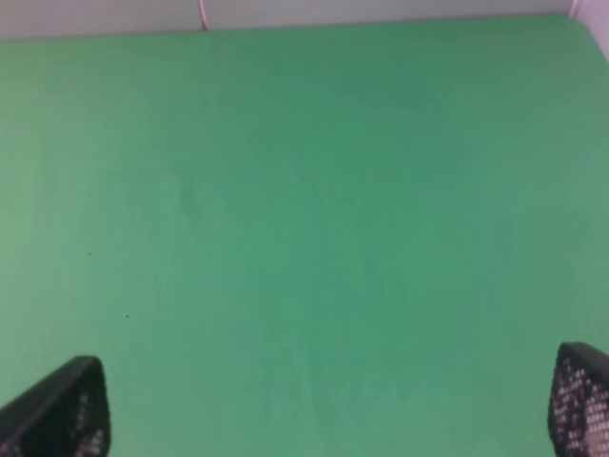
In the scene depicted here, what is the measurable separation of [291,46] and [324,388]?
0.402m

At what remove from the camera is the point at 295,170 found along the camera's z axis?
518 millimetres

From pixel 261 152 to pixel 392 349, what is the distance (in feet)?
0.736

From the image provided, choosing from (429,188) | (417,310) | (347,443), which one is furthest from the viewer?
(429,188)

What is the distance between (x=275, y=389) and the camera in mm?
385

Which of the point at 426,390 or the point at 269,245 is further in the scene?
the point at 269,245

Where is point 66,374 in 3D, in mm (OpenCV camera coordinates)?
(-42, 25, 102)

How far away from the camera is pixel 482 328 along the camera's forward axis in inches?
16.40

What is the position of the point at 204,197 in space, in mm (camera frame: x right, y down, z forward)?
(-88, -27, 495)

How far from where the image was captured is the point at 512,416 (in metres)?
0.376

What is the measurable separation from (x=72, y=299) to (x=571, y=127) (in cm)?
46.8

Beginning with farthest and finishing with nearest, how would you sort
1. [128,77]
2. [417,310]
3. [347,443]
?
[128,77], [417,310], [347,443]

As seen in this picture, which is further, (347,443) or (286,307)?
(286,307)

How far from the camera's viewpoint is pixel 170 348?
40.3 cm

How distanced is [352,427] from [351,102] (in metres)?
0.329

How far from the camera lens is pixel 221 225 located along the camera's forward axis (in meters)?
0.475

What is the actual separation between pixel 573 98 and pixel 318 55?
10.41 inches

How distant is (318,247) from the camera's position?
1.517ft

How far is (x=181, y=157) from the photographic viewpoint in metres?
0.527

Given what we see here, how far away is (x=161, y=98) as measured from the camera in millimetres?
580

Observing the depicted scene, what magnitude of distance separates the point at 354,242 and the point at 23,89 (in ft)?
1.226

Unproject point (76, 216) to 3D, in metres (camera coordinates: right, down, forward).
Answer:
(-0.189, -0.010, 0.479)

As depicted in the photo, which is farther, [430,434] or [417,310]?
[417,310]
